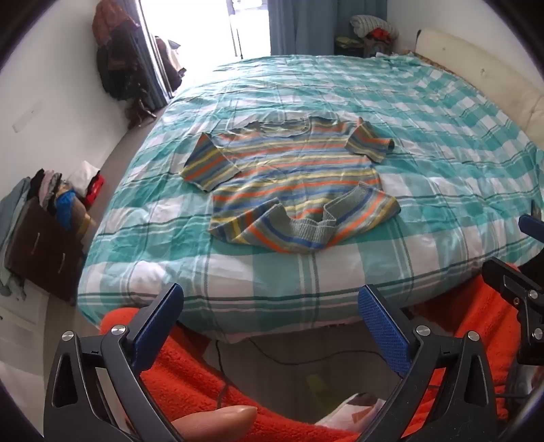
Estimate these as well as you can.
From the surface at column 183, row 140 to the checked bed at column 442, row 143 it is eighty-nine centimetres.
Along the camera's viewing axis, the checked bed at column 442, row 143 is fifty-two centimetres out.
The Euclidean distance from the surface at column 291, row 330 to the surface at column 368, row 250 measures twenty centimetres.
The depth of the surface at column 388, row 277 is thirty centimetres.
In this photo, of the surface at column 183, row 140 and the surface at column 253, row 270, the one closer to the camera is the surface at column 253, row 270.
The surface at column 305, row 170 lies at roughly forty-five centimetres from the camera.
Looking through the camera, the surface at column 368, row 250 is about thirty-three centimetres away.
